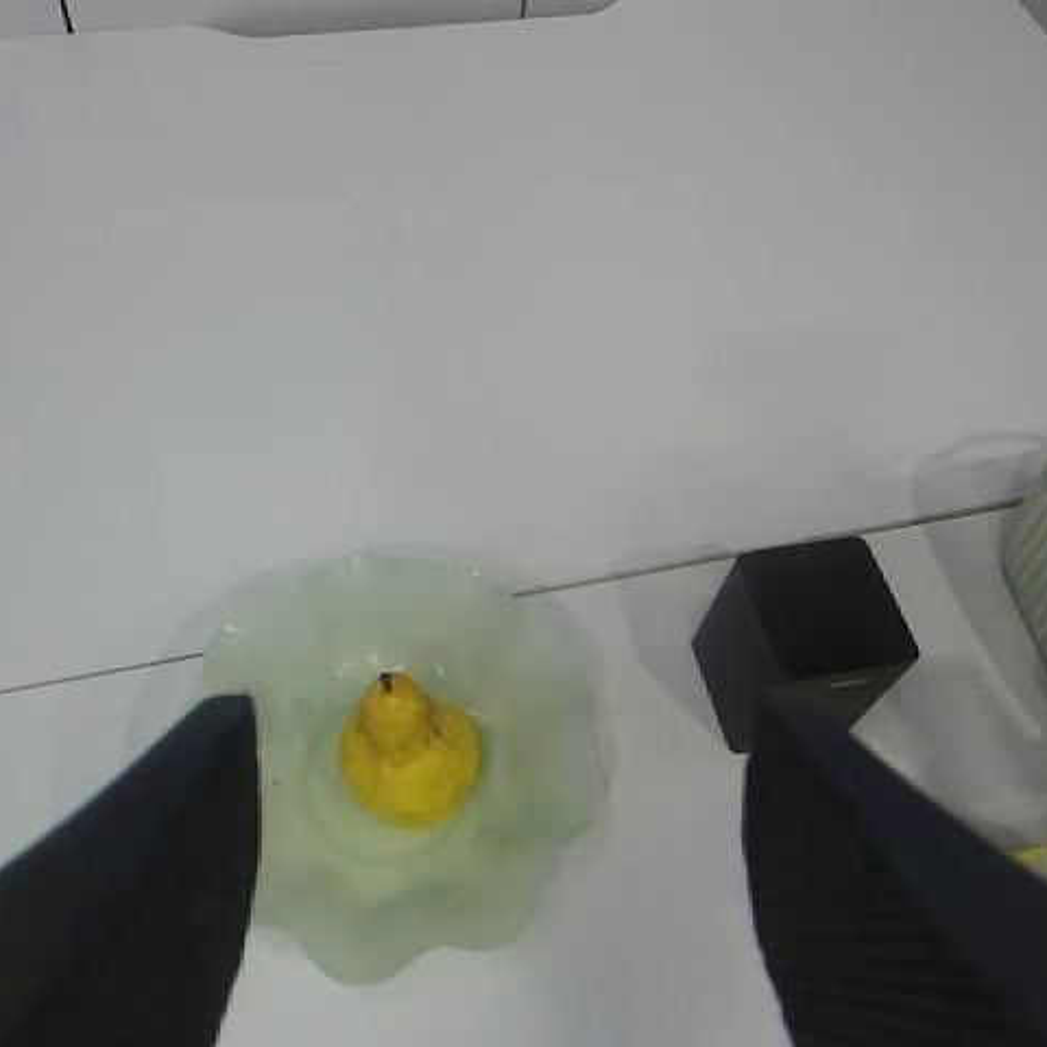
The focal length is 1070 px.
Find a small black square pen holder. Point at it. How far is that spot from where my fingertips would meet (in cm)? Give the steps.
Where the fingertips would meet: at (504, 769), depth ≈ 12.0 cm
Small black square pen holder: at (803, 620), depth ≈ 54.8 cm
Forward = object depth - fingertip depth = 54.8 - 12.0 = 42.8 cm
Right of the fingertips ≈ 16.1 cm
Down from the fingertips ≈ 3.7 cm
Straight-line distance = √(forward² + right² + down²) = √(42.8² + 16.1² + 3.7²) = 45.9 cm
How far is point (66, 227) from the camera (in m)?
0.80
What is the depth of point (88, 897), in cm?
7.8
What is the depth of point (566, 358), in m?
0.77
